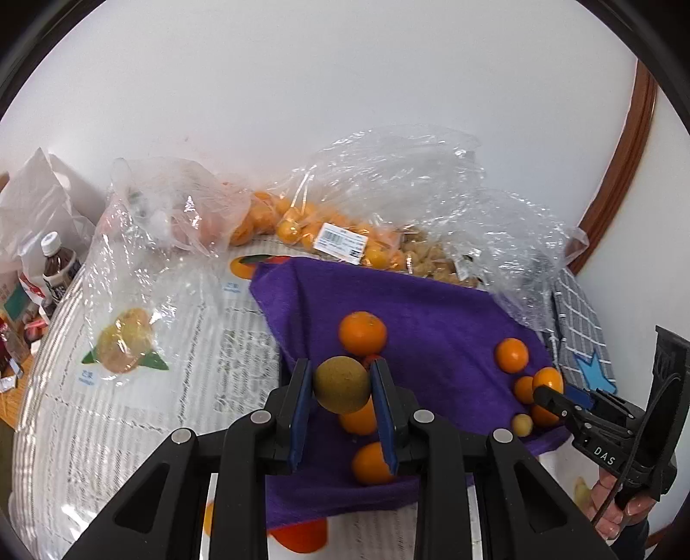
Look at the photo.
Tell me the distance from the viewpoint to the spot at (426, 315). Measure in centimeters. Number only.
30.0

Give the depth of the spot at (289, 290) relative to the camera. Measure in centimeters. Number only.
22.1

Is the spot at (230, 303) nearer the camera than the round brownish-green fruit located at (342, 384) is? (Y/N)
N.

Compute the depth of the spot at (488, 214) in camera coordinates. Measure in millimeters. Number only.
323

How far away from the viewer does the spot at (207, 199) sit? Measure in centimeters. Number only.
23.3

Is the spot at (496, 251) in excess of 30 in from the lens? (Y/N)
N.

